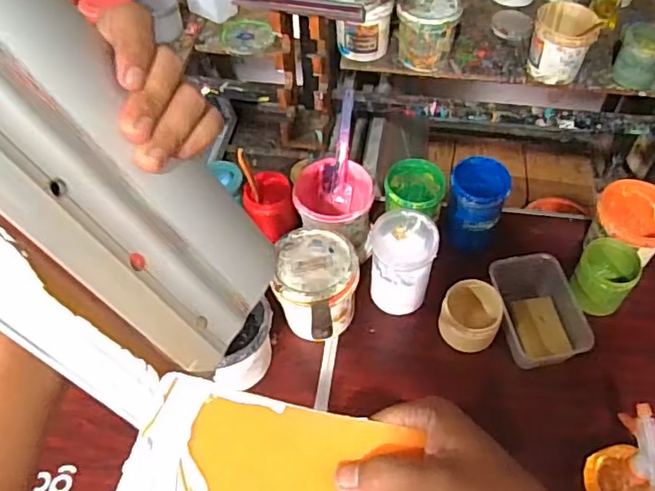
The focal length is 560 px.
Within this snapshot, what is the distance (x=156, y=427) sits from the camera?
29.0 centimetres

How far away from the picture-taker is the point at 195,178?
31.9 cm

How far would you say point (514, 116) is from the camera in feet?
3.50

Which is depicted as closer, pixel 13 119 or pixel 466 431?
pixel 13 119

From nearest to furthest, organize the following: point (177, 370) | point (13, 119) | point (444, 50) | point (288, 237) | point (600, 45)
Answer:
point (13, 119) → point (177, 370) → point (288, 237) → point (444, 50) → point (600, 45)

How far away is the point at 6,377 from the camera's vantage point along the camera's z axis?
11.44 inches

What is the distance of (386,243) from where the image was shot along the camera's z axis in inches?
33.83

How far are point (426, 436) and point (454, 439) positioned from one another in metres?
0.01

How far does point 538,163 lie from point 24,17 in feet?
5.80

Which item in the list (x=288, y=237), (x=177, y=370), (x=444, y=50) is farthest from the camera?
(x=444, y=50)

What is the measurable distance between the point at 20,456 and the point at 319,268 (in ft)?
1.76

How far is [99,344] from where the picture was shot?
0.911 feet

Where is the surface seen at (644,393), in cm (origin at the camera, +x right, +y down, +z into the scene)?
(46.5, 21.7, 79.2)

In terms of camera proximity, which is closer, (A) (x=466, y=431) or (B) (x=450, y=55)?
(A) (x=466, y=431)

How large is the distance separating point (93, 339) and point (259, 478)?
103 mm

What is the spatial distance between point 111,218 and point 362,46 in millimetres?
928

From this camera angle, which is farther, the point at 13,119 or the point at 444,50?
the point at 444,50

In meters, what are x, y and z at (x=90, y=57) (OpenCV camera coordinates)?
(-0.112, -0.091, 0.281)

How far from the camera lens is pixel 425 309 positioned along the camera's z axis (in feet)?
2.98

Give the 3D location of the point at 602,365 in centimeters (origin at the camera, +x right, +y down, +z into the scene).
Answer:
(42.6, 18.4, 83.9)

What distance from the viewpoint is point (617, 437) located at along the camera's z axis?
751 mm

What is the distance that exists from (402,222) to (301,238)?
15.1cm

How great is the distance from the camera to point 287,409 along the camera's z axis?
31.1 cm
